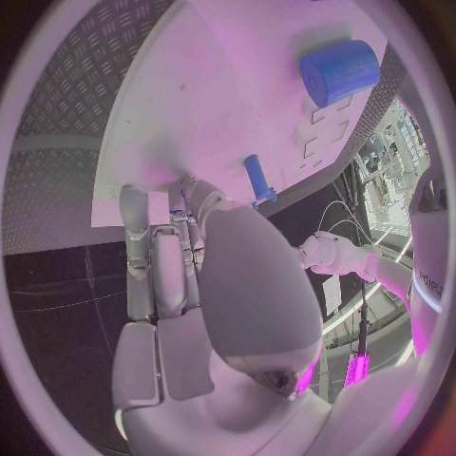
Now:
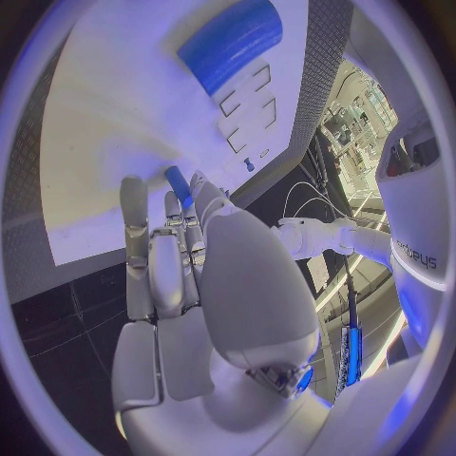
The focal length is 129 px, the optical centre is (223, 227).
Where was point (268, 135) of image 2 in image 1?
[326, 149]
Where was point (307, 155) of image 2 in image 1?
[340, 175]
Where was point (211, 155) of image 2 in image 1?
[282, 152]
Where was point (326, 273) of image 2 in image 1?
[339, 297]
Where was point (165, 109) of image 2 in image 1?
[275, 94]
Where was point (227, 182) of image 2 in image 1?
[278, 182]
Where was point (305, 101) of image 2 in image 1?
[360, 126]
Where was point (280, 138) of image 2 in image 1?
[332, 154]
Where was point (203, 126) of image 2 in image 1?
[291, 124]
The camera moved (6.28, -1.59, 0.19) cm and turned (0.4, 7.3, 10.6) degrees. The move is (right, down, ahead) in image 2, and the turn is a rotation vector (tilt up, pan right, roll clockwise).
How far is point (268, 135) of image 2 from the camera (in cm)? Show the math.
In image 1: (326, 149)
Lens distortion: too large to triangulate
Depth by eye ≈ 19.7 cm
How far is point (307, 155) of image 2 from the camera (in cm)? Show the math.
In image 1: (340, 175)
Lens distortion: too large to triangulate
Depth by eye ≈ 63.6 cm
